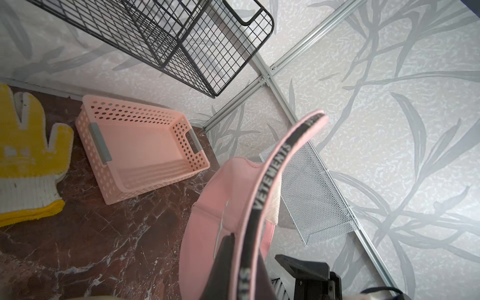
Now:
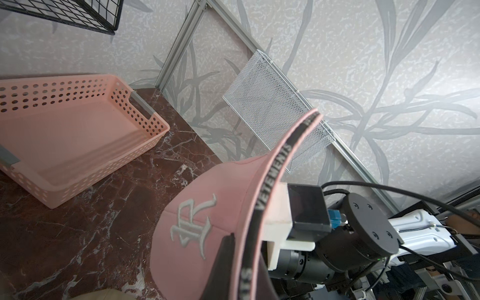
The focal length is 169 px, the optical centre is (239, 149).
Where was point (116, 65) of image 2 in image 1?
[184, 105]
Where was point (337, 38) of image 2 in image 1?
[370, 137]
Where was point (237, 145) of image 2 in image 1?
hidden
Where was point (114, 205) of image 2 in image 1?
[147, 219]
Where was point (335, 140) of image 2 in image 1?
[358, 229]
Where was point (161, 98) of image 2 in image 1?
[205, 138]
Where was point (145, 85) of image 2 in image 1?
[196, 124]
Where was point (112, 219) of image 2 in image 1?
[142, 232]
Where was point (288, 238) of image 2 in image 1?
moved
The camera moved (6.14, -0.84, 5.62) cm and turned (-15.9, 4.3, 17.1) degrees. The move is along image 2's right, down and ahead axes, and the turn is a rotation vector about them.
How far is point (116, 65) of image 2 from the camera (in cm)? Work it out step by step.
In image 1: (184, 105)
Lens distortion: small, but non-square pixels can throw off triangulation
Depth by eye ≈ 54.5 cm
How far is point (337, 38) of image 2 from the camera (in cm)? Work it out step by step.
In image 1: (370, 137)
Lens distortion: small, but non-square pixels can throw off triangulation
Depth by eye ≈ 52.3 cm
